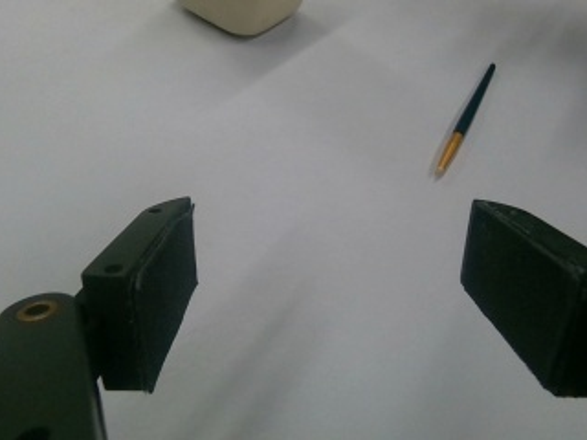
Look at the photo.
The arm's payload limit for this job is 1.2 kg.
What's the z-distance of the surface at (554, 406) from the camera? Measure in centimeters. Answer: roughly 17.1cm
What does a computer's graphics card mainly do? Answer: It processes and produces the images shown on the screen.
Depth estimate for the surface at (332, 211), please. Measure in centimeters. Answer: roughly 21.0cm
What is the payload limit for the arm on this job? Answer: 1.2 kg
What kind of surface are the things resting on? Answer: A plain white surface
Who is nearer to the camera, the pencil at (468, 120) or the surface at (204, 305)? Answer: the surface at (204, 305)
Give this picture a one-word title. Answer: Gripper
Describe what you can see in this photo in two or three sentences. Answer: Two black gripper jaws reach in from the left and right sides over a plain white surface. A thin, dark stick-like object with an orange-gold end lies at the upper right. Part of a beige object is visible at the top edge.
